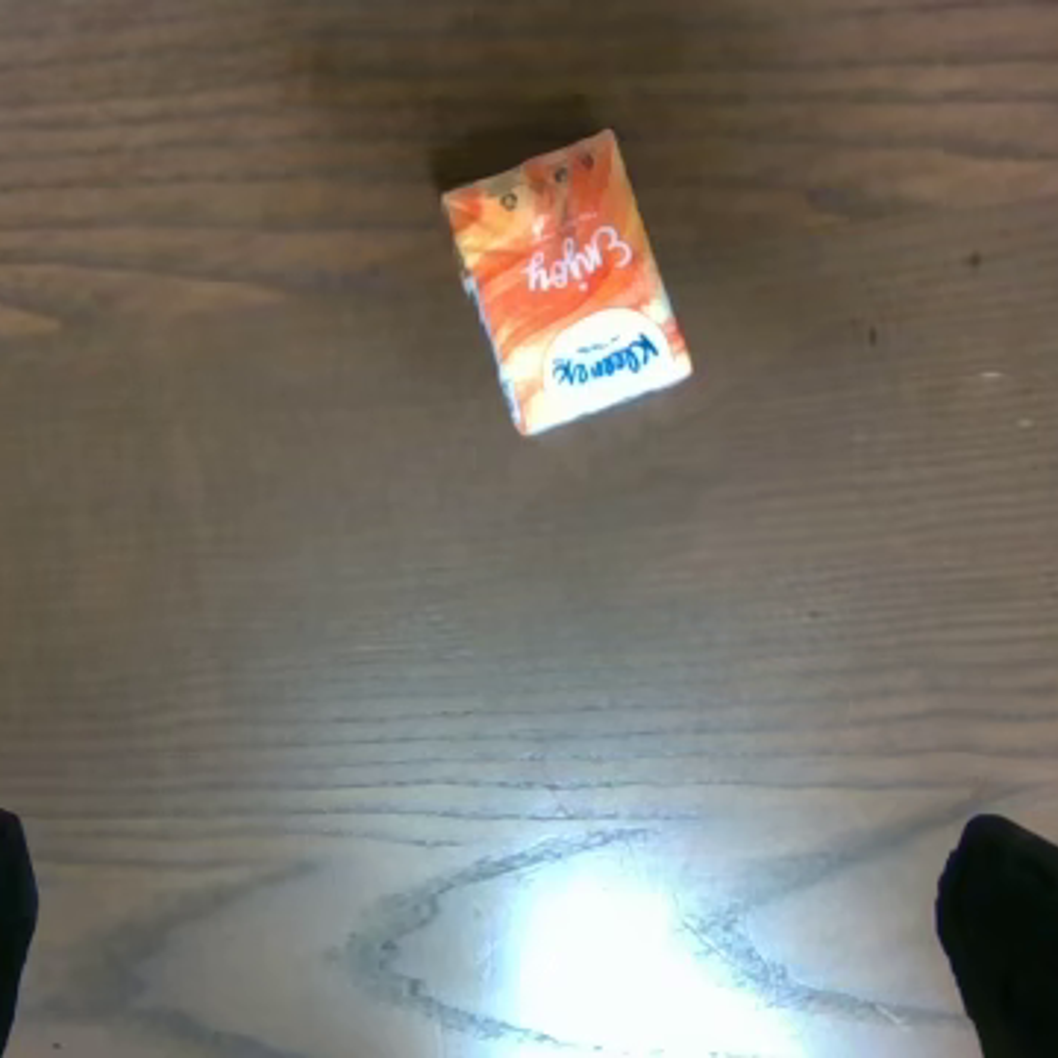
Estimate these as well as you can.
Query: Width across the orange packet, please. No need to be exact. Reply in plain English.
Result: 49 mm or so.
Query: Guess how far the orange packet is from the lens. No need to be exact. Reply in plain English.
Result: Depth: 271 mm.
Query: I'd like the real length of the orange packet, please. No need to be exact. Reply in plain English.
Result: Roughly 74 mm.
